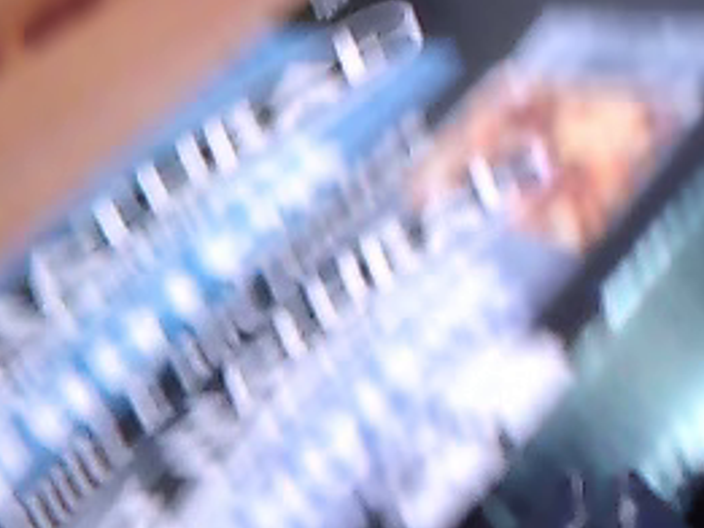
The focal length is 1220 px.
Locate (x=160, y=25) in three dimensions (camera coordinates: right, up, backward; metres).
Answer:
(-0.066, 0.084, -0.444)

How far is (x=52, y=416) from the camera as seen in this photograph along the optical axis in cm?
19.4

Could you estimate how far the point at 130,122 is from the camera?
41.4 centimetres

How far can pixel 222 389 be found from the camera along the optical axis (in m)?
0.178

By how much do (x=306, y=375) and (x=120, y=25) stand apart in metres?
0.310

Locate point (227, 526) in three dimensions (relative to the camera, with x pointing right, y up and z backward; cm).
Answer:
(-1.5, -3.2, -15.6)

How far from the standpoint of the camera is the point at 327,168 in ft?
0.672

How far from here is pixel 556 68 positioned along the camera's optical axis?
189 mm

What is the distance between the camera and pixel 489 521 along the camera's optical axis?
14.0 centimetres

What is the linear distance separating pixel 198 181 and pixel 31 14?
0.283m

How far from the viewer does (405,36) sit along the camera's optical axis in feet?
0.728

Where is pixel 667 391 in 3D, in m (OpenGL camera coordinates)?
(0.041, -0.017, -0.157)

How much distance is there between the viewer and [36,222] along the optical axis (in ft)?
1.310

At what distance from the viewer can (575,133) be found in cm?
17.6
